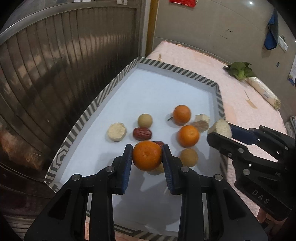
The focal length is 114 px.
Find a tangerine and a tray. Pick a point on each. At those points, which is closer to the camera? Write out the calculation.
Tangerine: pixel (146, 155), depth: about 10.6 cm
Tray: pixel (177, 69), depth: about 26.3 cm
Depths: 10.6 < 26.3
Closer: tangerine
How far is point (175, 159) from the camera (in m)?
0.094
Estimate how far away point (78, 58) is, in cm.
22.3
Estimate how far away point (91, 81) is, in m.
0.319
